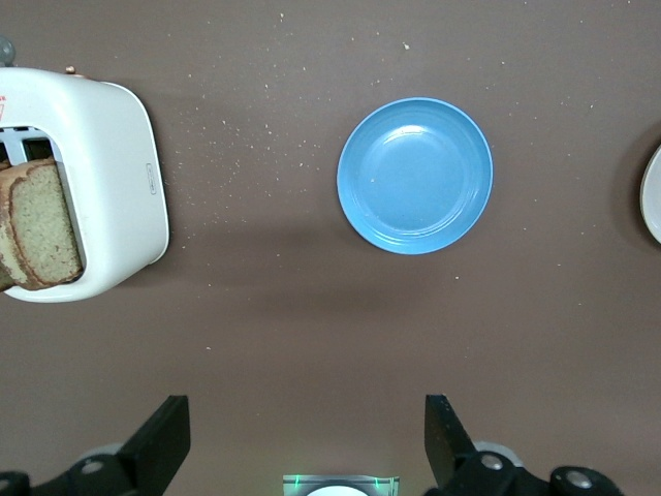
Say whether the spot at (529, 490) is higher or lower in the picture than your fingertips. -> Lower
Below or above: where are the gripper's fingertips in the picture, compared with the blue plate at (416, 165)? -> Below
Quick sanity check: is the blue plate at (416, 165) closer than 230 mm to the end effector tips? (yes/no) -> No
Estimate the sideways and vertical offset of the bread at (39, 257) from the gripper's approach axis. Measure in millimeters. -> 240 mm left, 42 mm up
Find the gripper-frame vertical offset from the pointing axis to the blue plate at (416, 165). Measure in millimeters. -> 143 mm up
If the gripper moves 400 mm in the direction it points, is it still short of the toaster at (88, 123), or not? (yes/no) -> No
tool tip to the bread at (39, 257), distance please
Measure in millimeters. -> 301 mm
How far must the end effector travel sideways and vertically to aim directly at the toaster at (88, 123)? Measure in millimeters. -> 220 mm left, 164 mm up
